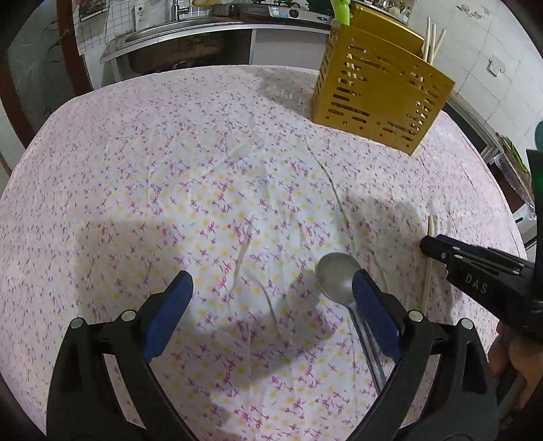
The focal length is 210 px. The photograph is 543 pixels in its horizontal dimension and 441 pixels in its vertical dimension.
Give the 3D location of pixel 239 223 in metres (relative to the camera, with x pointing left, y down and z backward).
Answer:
(0.024, 0.005, -0.153)

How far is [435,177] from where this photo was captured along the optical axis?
224mm

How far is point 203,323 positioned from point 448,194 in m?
0.32

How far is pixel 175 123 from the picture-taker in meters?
0.20

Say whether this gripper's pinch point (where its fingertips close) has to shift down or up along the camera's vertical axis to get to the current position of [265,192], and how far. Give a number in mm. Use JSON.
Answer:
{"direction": "up", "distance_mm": 54}

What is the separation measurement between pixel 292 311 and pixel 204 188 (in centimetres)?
11.5

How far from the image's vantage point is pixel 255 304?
0.417 ft

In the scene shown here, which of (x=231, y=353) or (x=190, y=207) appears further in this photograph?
(x=190, y=207)

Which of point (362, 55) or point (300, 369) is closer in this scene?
point (300, 369)

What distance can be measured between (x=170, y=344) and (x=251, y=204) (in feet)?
0.39

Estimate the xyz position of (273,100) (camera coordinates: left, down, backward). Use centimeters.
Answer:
(-0.2, -15.2, -24.6)

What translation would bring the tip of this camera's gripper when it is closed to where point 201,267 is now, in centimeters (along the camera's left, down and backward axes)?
(4.7, 0.0, -0.3)

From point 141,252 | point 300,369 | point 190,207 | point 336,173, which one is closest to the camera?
point 300,369

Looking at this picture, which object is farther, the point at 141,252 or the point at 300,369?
the point at 141,252

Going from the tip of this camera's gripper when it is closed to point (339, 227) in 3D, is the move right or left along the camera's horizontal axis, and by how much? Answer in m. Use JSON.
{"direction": "right", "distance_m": 0.056}

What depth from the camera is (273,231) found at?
15.4 cm

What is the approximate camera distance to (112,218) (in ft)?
0.45

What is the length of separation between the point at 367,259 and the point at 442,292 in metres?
0.10

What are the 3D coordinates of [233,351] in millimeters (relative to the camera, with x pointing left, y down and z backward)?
(23, 85, -110)

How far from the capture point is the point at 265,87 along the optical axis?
0.864 ft

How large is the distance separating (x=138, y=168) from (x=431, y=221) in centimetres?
30.9

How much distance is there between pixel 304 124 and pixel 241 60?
2.778 feet

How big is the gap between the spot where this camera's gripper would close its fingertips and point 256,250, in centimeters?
2.1

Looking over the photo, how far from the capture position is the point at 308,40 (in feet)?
2.73

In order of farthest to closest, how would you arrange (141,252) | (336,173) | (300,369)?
1. (336,173)
2. (141,252)
3. (300,369)

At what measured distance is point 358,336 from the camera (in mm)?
122

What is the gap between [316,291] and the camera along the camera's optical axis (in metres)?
0.14
